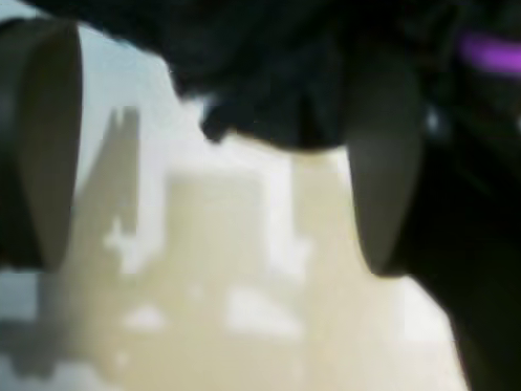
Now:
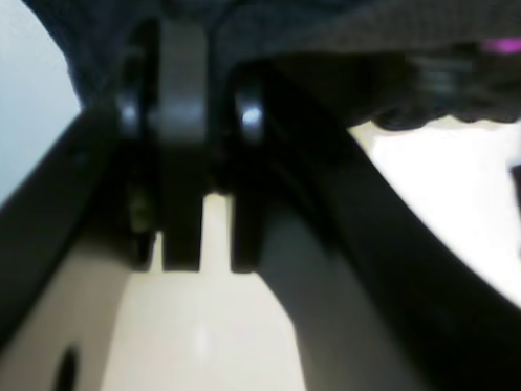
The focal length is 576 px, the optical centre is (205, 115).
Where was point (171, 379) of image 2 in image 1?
out of view
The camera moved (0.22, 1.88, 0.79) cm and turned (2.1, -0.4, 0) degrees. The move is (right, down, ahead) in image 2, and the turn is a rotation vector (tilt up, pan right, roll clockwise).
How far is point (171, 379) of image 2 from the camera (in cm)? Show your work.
In image 1: out of view, so can't triangulate
Estimated depth ≈ 19.5 cm
